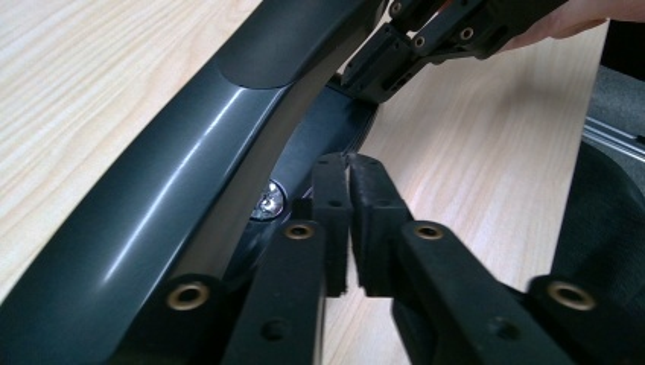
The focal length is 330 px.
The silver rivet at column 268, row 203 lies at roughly 16.2 cm from the camera.
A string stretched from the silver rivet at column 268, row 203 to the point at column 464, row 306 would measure 12.0 cm.
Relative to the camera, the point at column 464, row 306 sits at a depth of 5.3 cm.
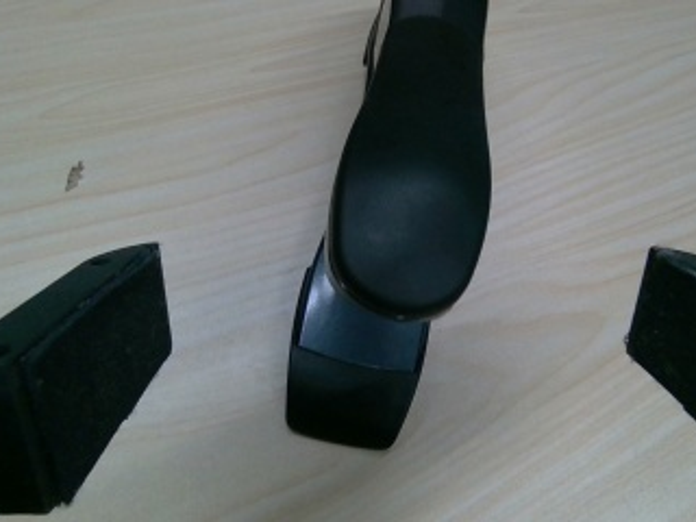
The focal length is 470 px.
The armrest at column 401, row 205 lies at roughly 11.9 cm from the camera.
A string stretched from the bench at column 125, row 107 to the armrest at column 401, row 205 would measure 17.3 cm.
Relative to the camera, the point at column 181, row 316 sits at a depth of 18.4 cm.
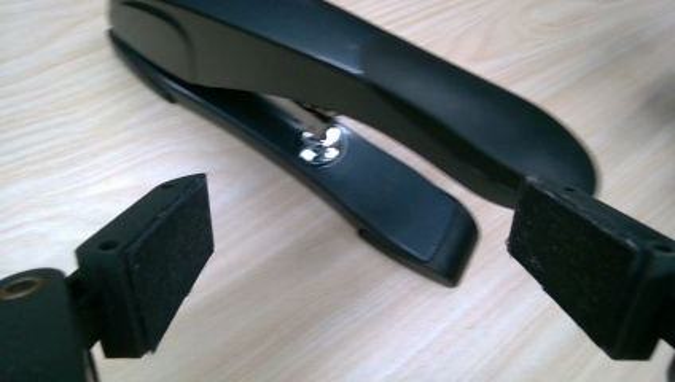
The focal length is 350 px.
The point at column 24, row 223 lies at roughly 16.2 cm from the camera.
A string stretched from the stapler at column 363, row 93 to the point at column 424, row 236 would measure 9.7 cm.
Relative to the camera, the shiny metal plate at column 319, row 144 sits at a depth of 19.4 cm.
